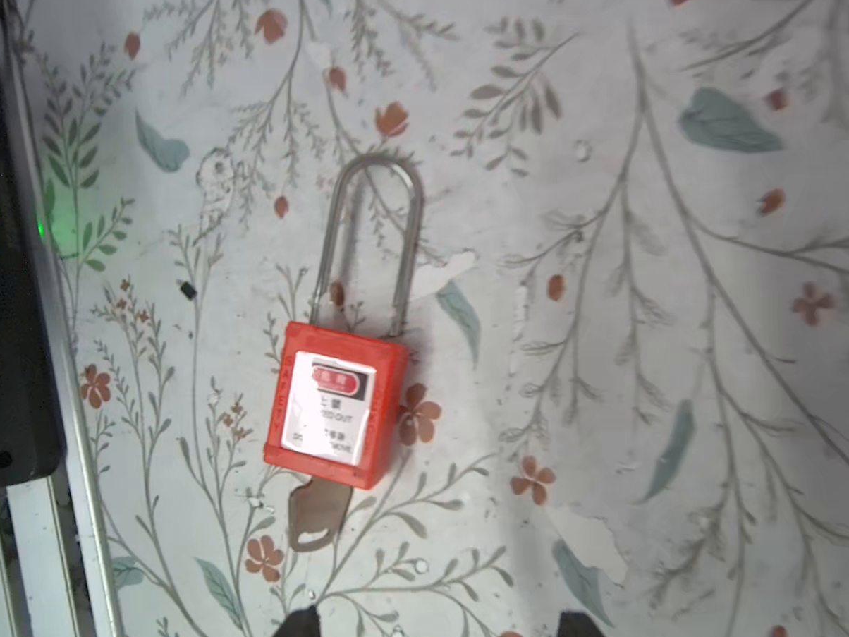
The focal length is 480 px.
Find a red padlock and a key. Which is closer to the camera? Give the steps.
Red padlock: at (332, 406), depth ≈ 15.4 cm
Key: at (316, 518), depth ≈ 17.5 cm
Depths: 15.4 < 17.5
Closer to the camera: red padlock
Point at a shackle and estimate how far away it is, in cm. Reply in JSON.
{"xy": [372, 235], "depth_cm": 17.1}
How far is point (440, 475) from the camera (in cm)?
16.9
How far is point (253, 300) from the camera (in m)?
0.179
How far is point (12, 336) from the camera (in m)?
0.181
